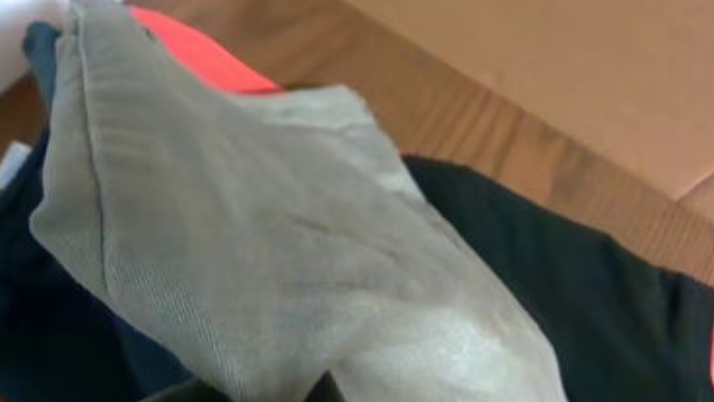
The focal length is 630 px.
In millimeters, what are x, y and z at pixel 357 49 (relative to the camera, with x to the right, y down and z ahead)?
(-1, -116, 482)

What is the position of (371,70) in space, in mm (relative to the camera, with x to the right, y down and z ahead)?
(9, -97, 474)

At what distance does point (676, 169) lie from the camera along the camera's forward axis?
45.5 centimetres

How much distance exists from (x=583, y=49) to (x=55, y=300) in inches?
14.13

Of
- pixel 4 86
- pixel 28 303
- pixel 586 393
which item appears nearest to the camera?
pixel 28 303

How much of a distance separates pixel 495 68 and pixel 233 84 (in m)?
0.190

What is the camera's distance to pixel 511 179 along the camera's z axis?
17.81 inches

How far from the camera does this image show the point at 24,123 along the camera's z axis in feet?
1.300

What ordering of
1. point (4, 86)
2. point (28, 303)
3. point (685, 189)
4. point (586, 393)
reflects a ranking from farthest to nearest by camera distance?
point (685, 189)
point (4, 86)
point (586, 393)
point (28, 303)

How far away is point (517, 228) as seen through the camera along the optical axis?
0.420m

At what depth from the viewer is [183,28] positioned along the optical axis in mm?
435

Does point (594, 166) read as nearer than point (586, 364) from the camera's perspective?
No

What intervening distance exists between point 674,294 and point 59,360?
14.54 inches

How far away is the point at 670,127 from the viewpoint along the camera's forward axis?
1.413 feet

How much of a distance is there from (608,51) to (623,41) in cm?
1.2

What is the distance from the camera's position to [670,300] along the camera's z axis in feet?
1.372

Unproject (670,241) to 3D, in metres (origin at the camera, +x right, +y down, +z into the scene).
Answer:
(0.207, 0.027, 0.454)

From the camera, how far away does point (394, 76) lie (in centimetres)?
47.5

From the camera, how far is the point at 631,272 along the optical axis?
422mm

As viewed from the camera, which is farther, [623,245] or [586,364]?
[623,245]

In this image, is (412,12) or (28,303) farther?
(412,12)

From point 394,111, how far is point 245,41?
4.86 inches

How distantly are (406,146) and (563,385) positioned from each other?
0.582 ft
